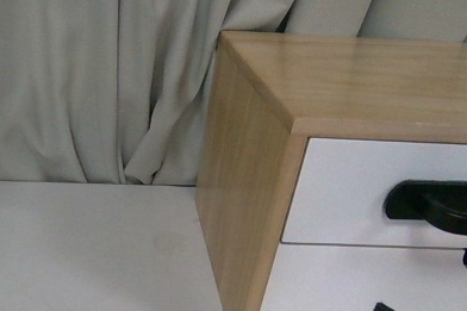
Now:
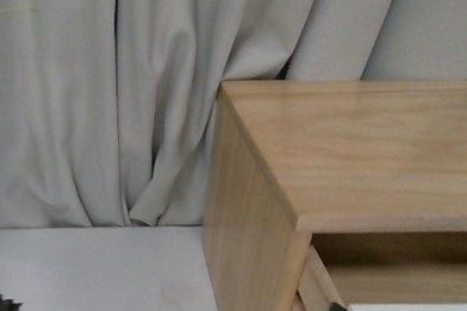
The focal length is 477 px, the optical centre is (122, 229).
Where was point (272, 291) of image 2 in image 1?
[265, 205]
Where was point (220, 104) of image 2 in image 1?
[219, 52]
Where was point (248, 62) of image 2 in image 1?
[248, 12]
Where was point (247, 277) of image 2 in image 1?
[240, 207]
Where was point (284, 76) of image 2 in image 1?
[282, 30]
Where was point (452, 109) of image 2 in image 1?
[446, 59]
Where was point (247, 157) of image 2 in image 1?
[244, 90]
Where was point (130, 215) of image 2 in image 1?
[125, 171]
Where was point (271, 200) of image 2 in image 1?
[267, 117]
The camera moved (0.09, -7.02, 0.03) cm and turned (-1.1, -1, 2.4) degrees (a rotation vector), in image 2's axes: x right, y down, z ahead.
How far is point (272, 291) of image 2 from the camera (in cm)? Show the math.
Same point in image 1: (265, 205)
Lens distortion: small
Without the rotation = (265, 205) rotated by (1.1, 1, -2.4) degrees = (273, 189)
Shift in y = 189 - 291 = -102 px
Pixels from centre = 189 - 229 = -40 px
Depth = (focal length × move down - pixels from centre × move ahead) / shift = (477 × (-7.02) - (-40) × 0.03) / (-102) = (-3348.54 - (-1.2)) / (-102) = -3347.34 / (-102) = 32.8 cm
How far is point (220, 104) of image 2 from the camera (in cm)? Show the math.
Same point in image 1: (219, 52)
Lens distortion: small
Without the rotation = (219, 52) rotated by (1.1, 1, -2.4) degrees = (221, 37)
Shift in y = 37 - 104 = -67 px
Pixels from centre = 37 - 229 = -192 px
Depth = (focal length × move down - pixels from centre × move ahead) / shift = (477 × (-7.02) - (-192) × 0.03) / (-67) = (-3348.54 - (-5.76)) / (-67) = -3342.78 / (-67) = 49.9 cm
